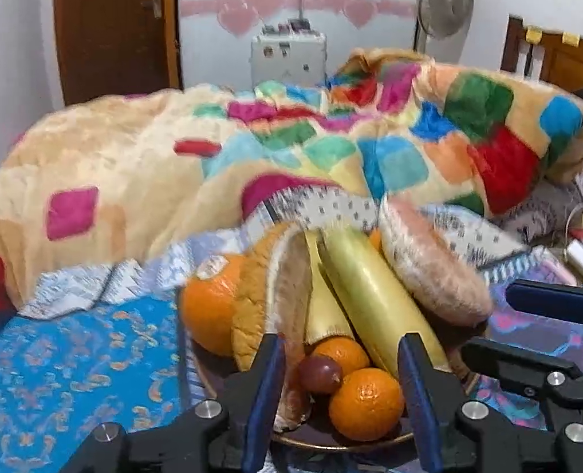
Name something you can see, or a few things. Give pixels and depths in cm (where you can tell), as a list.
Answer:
- fan (448, 3): 133.0 cm
- brown plate (342, 444): 14.5 cm
- thick multicoloured quilt (285, 161)
- long yellow fruit (377, 298): 18.4 cm

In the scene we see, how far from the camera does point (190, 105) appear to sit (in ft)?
2.63

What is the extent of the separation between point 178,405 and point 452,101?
731 mm

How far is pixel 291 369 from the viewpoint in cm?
15.9

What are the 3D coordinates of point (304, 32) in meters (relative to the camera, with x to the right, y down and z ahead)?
(0.031, -1.020, 1.547)

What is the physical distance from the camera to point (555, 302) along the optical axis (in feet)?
0.44

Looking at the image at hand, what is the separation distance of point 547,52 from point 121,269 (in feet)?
5.43

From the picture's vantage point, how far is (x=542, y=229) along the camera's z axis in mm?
582

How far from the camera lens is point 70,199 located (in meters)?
0.45

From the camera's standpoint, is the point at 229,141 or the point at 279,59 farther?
the point at 279,59

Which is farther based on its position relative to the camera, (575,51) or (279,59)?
(279,59)

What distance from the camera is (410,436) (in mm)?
142

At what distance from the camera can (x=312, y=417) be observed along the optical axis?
16.7cm

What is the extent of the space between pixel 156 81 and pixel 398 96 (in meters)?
2.04

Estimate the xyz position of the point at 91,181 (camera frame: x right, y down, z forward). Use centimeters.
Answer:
(-31.6, -8.9, 48.3)

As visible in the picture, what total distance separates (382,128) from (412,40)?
175.3 cm

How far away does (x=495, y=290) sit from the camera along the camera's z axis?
9.80 inches
